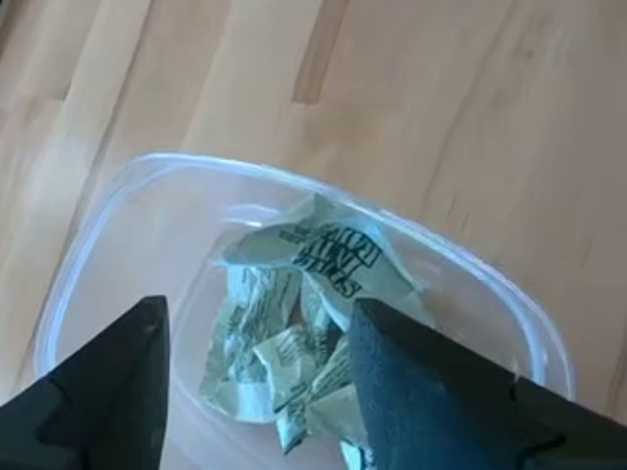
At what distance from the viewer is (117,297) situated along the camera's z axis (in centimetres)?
23.9

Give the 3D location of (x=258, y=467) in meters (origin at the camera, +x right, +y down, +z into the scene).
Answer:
(-0.018, 0.073, 0.195)

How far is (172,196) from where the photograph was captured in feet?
0.786

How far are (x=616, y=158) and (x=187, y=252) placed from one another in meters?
0.139

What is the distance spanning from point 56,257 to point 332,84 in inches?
5.60

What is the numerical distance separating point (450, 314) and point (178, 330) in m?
0.096

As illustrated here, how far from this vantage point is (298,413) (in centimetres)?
17.9

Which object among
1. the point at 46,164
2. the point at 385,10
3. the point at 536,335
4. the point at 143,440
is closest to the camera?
the point at 143,440

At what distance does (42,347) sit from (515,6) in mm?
218

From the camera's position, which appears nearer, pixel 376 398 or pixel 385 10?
pixel 376 398

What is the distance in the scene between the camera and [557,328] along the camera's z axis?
169mm

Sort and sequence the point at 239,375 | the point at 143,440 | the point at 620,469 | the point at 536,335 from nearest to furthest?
1. the point at 620,469
2. the point at 143,440
3. the point at 536,335
4. the point at 239,375

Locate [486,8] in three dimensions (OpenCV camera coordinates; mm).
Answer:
(53, -71, 204)

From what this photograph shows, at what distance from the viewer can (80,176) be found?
0.268m

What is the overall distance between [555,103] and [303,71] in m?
0.085

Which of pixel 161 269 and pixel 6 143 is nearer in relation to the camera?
pixel 161 269

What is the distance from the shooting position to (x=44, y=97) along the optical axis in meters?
0.295

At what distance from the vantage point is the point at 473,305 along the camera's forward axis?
0.596 feet

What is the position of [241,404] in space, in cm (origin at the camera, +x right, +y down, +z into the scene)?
(-2.3, 5.4, 19.6)

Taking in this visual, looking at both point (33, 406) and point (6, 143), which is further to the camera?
point (6, 143)

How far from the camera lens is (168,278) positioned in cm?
23.0

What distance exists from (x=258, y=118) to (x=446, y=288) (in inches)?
3.73

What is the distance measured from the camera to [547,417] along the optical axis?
70mm
